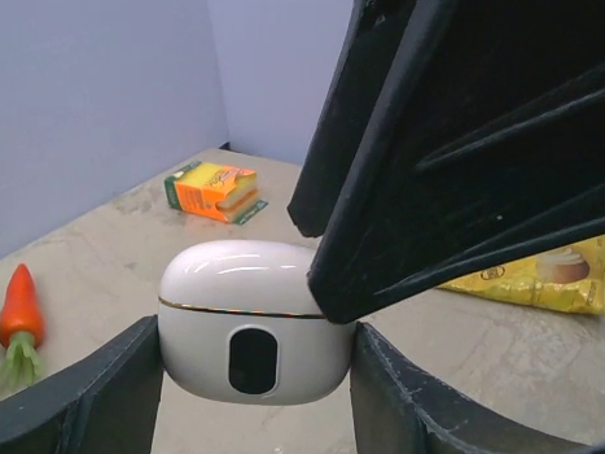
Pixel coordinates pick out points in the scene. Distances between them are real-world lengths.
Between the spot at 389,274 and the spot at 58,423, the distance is 2.6 inches.
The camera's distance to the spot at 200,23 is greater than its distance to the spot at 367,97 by 27.5 inches.
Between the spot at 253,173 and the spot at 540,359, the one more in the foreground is the spot at 540,359.
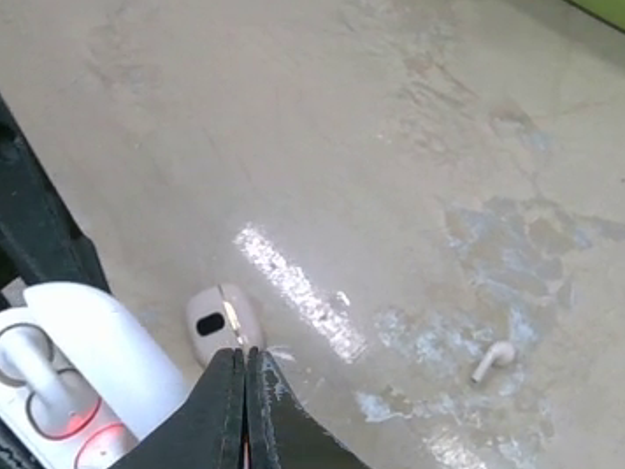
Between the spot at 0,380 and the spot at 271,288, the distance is 12.4 inches.
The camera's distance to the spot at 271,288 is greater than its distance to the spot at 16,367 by 12.3 inches.
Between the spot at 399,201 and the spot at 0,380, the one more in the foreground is the spot at 0,380.
